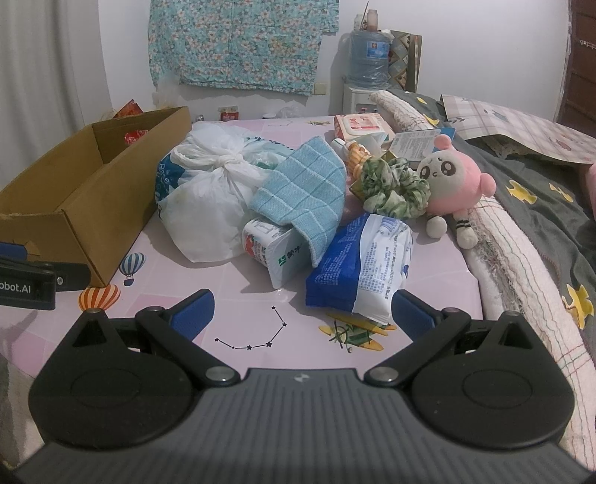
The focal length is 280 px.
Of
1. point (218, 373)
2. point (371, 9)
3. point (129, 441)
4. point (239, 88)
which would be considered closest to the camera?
point (129, 441)

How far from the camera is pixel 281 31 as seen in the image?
1434 millimetres

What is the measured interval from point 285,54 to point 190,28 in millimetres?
718

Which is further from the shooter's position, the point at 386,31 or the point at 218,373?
the point at 386,31

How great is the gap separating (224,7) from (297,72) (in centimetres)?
71.4

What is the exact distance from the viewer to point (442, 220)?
0.324 meters

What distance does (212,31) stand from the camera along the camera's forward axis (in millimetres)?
1414

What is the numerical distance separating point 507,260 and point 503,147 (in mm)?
323

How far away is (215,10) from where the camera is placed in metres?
1.325

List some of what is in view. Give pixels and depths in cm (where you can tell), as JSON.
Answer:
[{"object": "white grid", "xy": [302, 190]}, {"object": "pink flat wipes packet", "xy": [361, 125], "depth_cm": 49.9}, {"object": "bed cover", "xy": [522, 261], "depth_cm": 24.1}, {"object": "round pink-and-cream plush doll", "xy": [455, 179], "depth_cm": 30.5}, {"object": "blue-and-white crinkly plastic tissue pack", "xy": [361, 272]}, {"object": "ruffled green-and-white fabric scrunchie", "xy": [395, 186]}]

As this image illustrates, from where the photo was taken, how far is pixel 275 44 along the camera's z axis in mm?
1493

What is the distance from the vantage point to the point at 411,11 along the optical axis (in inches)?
48.68

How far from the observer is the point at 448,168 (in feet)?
1.020

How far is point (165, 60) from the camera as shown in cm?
152.1

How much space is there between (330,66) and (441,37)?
2.617 feet

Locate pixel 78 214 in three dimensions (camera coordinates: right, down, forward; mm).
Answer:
(-277, -32, 257)

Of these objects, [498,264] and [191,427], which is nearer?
[191,427]

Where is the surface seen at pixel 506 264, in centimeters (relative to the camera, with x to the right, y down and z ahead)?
(22.5, 2.6, 25.5)
